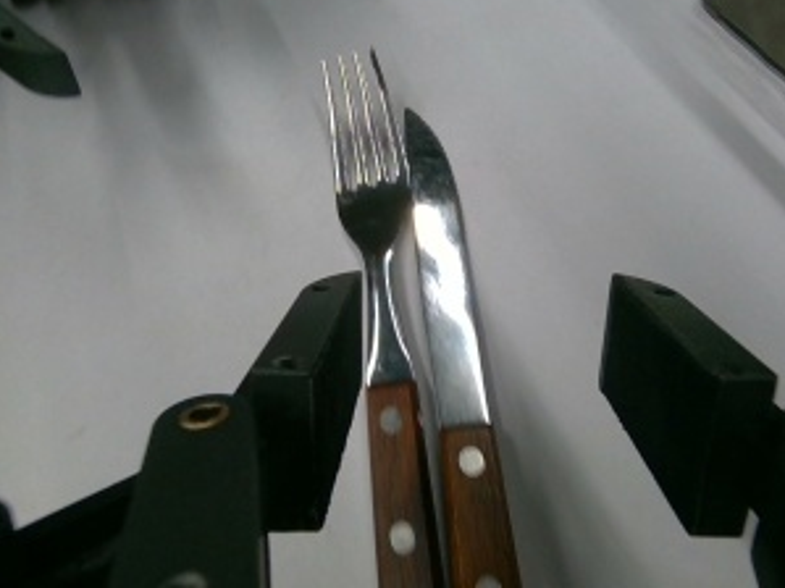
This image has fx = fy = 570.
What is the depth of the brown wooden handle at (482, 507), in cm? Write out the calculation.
Actual span: about 1.4 cm
Edges: (444, 511), (505, 506)
Span in pixels = sqrt((505 - 444)^2 + (511 - 506)^2) = 61 px
Depth = focal length * actual span / span in pixels = 570 * 1.4 / 61 = 13.1 cm
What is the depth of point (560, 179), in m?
0.172
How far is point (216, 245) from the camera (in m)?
0.183
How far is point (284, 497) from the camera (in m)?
0.071
